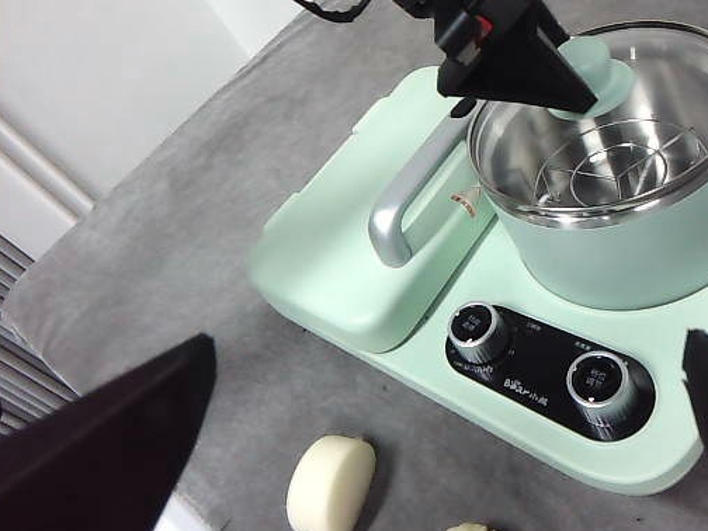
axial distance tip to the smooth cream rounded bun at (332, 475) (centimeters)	20.2
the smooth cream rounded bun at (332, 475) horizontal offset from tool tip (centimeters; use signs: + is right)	-7.2
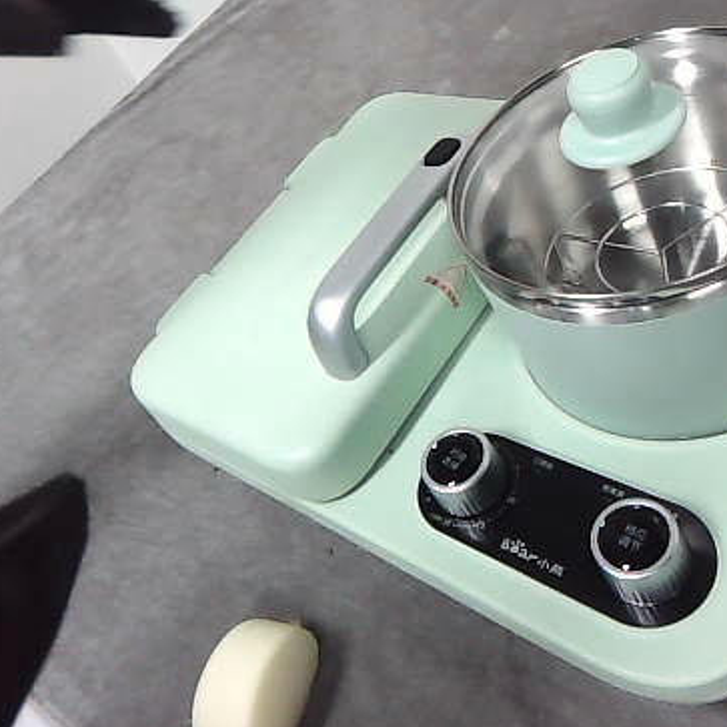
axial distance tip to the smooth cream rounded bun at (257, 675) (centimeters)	20.2
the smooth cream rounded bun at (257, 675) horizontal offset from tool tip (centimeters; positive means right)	-7.1
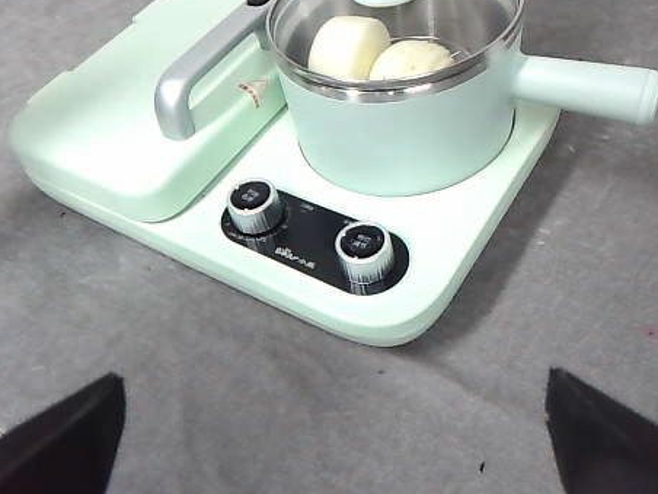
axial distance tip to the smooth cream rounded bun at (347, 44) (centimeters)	33.7
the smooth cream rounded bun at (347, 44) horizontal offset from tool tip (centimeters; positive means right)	0.8
